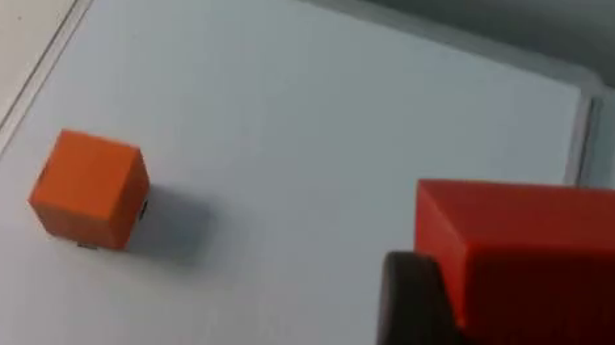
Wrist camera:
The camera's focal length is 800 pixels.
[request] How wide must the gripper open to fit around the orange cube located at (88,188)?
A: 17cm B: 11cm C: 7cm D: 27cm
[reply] C
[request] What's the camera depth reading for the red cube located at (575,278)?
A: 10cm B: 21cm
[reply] A
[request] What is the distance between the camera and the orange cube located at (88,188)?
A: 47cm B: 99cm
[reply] A
